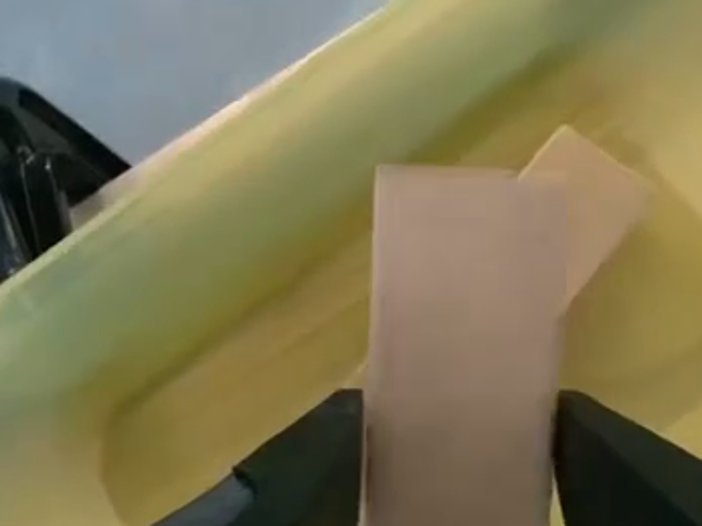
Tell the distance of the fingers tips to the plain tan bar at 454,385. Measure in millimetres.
~11 mm
